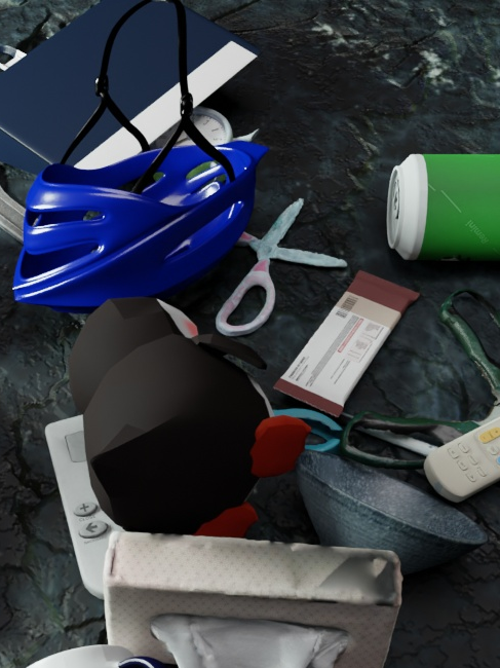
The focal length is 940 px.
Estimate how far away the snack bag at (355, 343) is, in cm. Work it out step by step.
Edges: (387, 280), (305, 403)
Real span ≈ 11.9 cm
Span in the image = sqrt((387 - 305)^2 + (403 - 280)^2) = 148 px
Depth = focal length * real span / span in the image = 940 * 11.9 / 148 = 75.6 cm
